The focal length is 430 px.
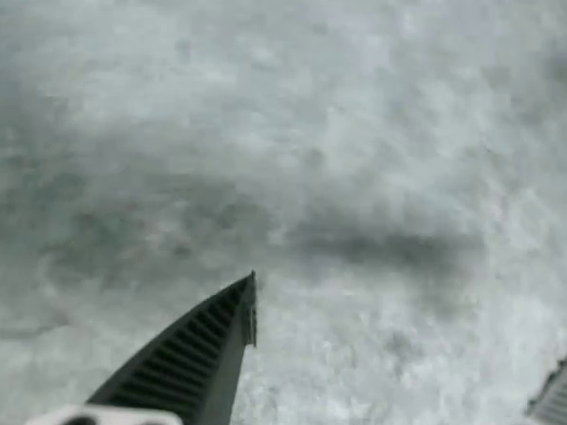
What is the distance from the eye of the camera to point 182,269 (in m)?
0.15

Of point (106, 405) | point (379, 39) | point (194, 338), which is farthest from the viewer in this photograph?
point (379, 39)

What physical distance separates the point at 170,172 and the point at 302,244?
50 millimetres

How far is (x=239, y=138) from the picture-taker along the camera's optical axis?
0.14 metres

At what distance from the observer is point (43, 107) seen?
143mm

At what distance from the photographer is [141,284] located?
0.486 ft

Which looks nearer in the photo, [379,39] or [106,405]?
[106,405]

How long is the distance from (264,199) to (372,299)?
50mm

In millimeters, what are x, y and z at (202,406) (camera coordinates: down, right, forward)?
(37, -15, 82)

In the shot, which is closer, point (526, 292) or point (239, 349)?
point (239, 349)

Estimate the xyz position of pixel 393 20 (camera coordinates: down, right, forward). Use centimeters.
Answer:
(-6.0, 3.5, 13.6)

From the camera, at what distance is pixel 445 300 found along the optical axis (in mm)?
144

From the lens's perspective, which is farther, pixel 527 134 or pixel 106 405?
pixel 527 134

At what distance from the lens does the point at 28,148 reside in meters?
0.14

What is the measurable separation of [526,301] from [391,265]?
0.05 m

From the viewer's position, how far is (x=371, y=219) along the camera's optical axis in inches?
5.62

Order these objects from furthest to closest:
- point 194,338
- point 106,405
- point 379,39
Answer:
point 379,39 > point 194,338 > point 106,405

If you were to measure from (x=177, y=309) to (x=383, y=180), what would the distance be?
0.272 ft

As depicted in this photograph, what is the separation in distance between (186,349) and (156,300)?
5.5cm

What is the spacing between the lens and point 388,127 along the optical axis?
5.50 inches

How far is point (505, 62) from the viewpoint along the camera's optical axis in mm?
136

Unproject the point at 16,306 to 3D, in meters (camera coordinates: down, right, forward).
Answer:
(0.033, -0.094, 0.151)

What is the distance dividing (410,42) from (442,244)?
0.07m
